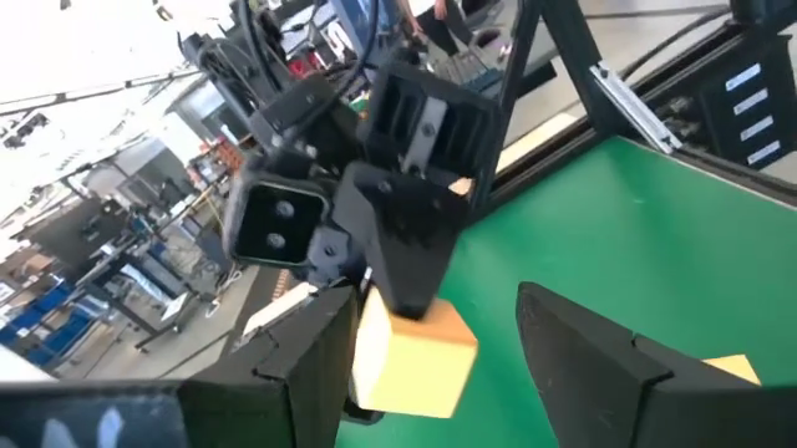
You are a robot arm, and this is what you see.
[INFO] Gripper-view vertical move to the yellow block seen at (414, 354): down
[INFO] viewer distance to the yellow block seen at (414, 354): 0.121 m
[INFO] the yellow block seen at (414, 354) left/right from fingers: left by 0.007 m
